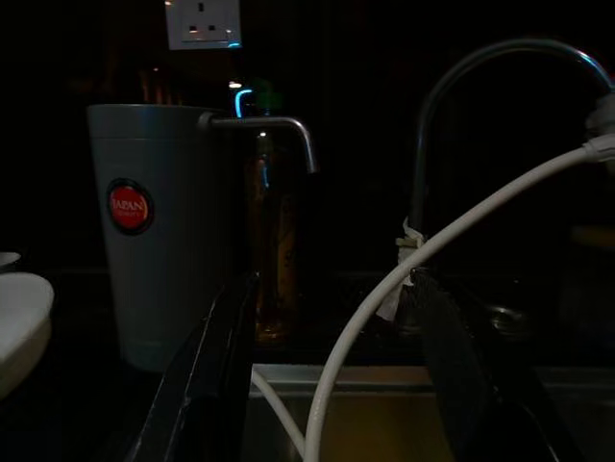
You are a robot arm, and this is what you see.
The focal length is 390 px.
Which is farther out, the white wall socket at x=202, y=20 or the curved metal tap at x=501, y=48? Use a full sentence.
From the camera's viewpoint, the farther of the white wall socket at x=202, y=20 and the curved metal tap at x=501, y=48 is the white wall socket.
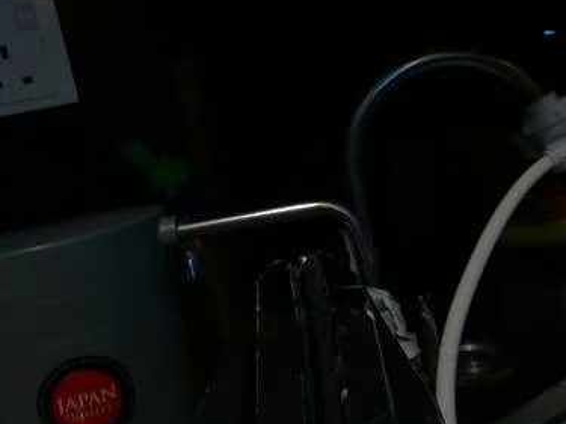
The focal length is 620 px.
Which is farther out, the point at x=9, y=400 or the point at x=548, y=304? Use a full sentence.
From the camera's viewpoint, the farther of the point at x=9, y=400 and the point at x=548, y=304 is the point at x=548, y=304.
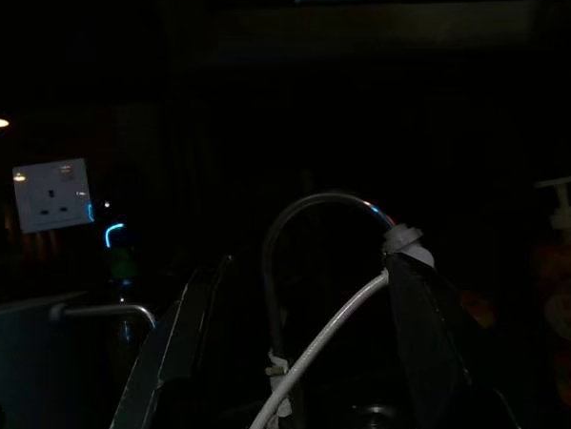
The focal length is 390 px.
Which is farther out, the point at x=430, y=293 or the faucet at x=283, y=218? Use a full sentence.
From the camera's viewpoint, the farther of the point at x=430, y=293 and the faucet at x=283, y=218 is the faucet at x=283, y=218.
